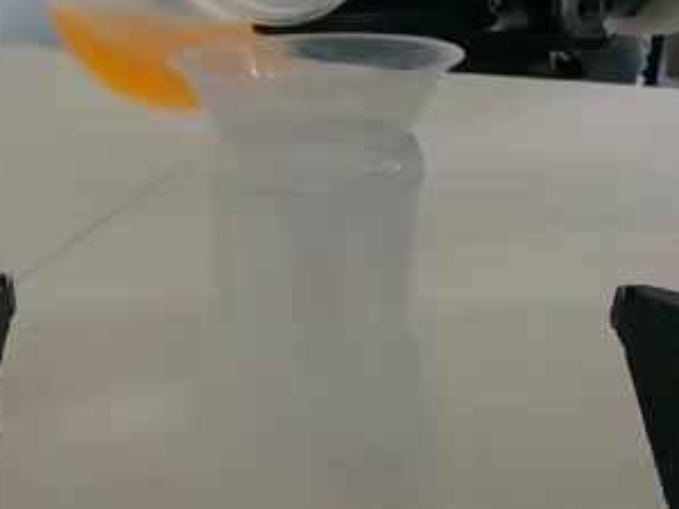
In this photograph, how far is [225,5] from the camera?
7.50 inches

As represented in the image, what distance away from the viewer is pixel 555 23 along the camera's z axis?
205mm

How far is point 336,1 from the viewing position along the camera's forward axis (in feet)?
0.647

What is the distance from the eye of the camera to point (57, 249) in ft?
1.402

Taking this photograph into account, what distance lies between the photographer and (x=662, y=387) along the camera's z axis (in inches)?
3.73

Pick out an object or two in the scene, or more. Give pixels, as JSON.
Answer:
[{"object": "orange liquid", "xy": [125, 50]}, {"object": "small see-through funnel", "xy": [320, 68]}]
